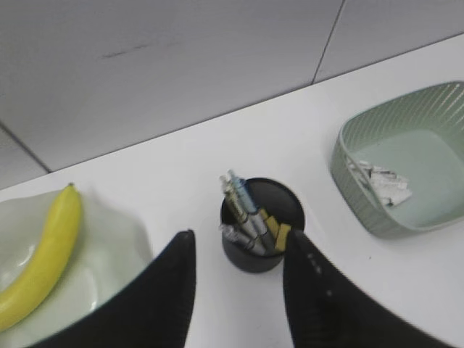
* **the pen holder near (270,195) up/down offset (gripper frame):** Down: 91 millimeters.
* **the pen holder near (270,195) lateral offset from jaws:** Right: 35 millimeters.
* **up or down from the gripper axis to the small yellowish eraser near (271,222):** Down.
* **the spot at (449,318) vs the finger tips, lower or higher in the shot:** Lower.
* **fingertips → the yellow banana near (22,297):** 339 millimeters.
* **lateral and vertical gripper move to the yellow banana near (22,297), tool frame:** Left: 215 millimeters, down: 183 millimeters.
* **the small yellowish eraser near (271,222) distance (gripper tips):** 276 millimeters.
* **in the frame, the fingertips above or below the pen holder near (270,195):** Below.
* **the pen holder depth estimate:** 370 millimeters.
